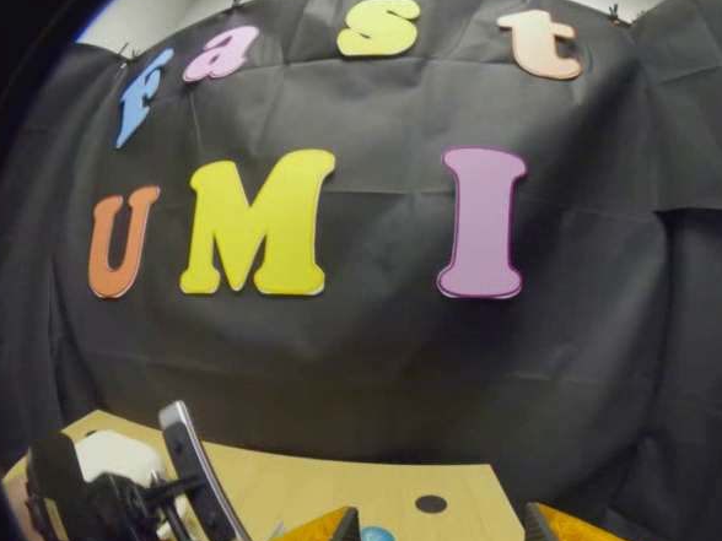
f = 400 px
the point at (450, 210) camera depth:
75.1 cm.
depth of the point at (224, 282):
81.3 cm.
the point at (318, 126) observed depth:
80.3 cm.
the point at (317, 239) distance to camera:
78.6 cm.
the point at (553, 99) z distance from camera:
75.1 cm.
camera range to the point at (571, 498):
70.5 cm.
the point at (317, 239) distance from the point at (450, 210):
25.8 cm.
camera range to the point at (581, 398):
70.2 cm.
